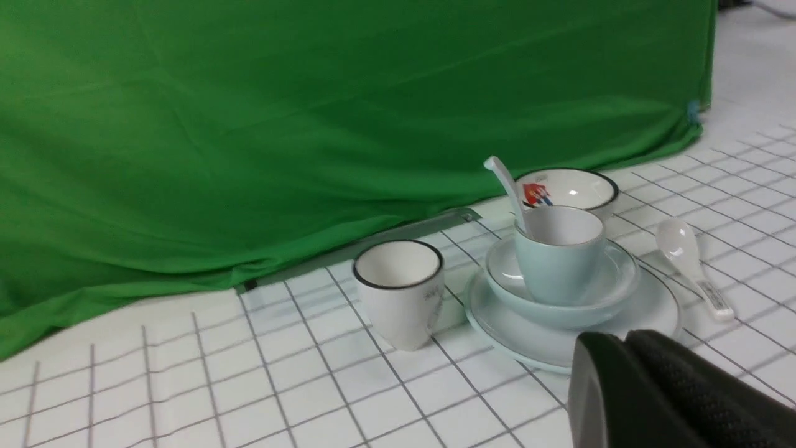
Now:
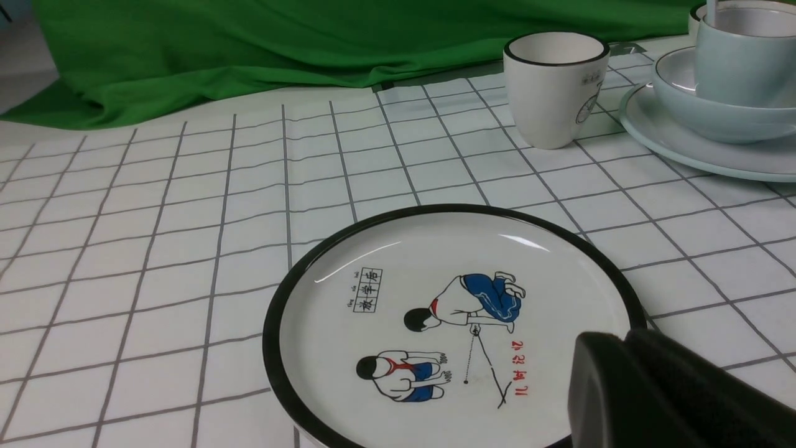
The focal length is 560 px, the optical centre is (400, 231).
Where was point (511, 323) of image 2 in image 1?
out of view
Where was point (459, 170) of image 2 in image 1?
[330, 391]
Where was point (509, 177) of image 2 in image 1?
[377, 392]
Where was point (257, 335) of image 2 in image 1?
out of view
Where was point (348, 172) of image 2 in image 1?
[219, 410]
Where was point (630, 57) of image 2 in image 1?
[467, 227]
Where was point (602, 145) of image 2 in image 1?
[456, 339]
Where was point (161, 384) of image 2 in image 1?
out of view
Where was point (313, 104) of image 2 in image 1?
[176, 319]
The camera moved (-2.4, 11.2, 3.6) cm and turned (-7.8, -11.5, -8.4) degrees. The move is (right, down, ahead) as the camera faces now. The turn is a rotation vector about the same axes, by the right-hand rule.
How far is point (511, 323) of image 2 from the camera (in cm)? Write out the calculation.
In image 1: out of view, so can't triangulate
Depth by eye ≈ 29.8 cm
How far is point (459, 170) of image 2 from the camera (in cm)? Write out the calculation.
In image 1: (330, 391)
Lens distortion: small
Corrected for the turn = (330, 391) rotated by (7.8, 11.5, 8.4) degrees = (427, 307)
Disparity in y = 307 - 170 = 137 px
Pixels from centre = 307 - 231 = 76 px
Depth = (focal length * move down - pixels from centre * move ahead) / disparity = (560 * 11.2 - 76 * 3.6) / 137 = (6272 - 273.6) / 137 = 5998.4 / 137 = 43.8 cm
